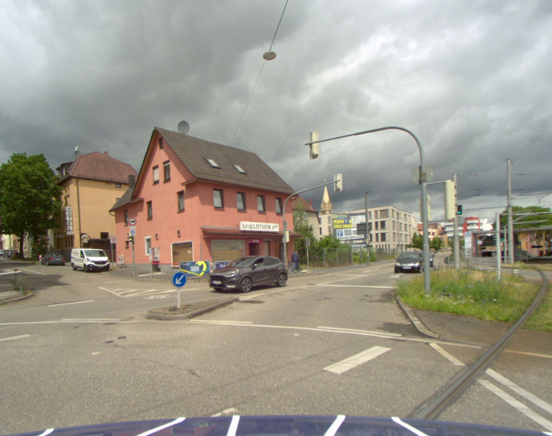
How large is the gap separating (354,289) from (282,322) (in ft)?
28.5

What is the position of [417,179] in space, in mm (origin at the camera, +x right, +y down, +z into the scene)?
(4203, -1079, 10318)

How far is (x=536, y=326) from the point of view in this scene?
26.3ft

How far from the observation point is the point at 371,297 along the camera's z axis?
1259 centimetres

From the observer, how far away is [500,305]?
863 cm

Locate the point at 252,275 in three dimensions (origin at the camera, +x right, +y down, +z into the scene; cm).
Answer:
(-106, 249, 1323)

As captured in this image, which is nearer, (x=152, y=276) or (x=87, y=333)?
(x=87, y=333)

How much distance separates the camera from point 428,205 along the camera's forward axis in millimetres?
10076

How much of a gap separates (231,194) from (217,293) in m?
10.3

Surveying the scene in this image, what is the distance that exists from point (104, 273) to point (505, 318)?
23342mm

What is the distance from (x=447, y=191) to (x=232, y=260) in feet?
48.1

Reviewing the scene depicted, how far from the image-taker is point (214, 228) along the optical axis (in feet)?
67.6

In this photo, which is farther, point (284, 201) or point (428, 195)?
point (284, 201)

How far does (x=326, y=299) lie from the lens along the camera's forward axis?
12.0m

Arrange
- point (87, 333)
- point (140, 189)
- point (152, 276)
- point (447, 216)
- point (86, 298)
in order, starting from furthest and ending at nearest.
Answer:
point (140, 189) → point (152, 276) → point (86, 298) → point (447, 216) → point (87, 333)

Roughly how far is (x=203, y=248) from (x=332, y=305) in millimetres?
11316

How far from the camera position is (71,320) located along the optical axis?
733cm

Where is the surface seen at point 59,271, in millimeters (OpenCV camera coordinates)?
(-18845, 4467, 24468)

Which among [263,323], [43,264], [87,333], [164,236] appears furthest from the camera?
[43,264]

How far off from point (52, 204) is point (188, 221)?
24.5 meters

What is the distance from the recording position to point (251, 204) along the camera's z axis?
23.5 metres

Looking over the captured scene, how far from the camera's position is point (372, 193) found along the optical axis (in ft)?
121

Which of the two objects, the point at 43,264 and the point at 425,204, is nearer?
the point at 425,204
